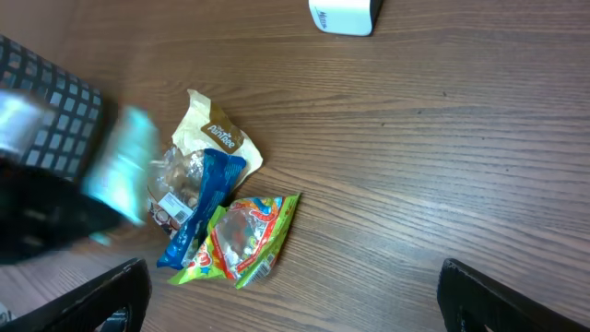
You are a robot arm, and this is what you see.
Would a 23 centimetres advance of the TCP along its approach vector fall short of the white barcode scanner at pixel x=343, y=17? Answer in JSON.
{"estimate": true}
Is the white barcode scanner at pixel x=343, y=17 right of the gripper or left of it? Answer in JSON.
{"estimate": "right"}
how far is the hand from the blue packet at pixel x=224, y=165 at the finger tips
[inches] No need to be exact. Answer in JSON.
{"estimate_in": 15}
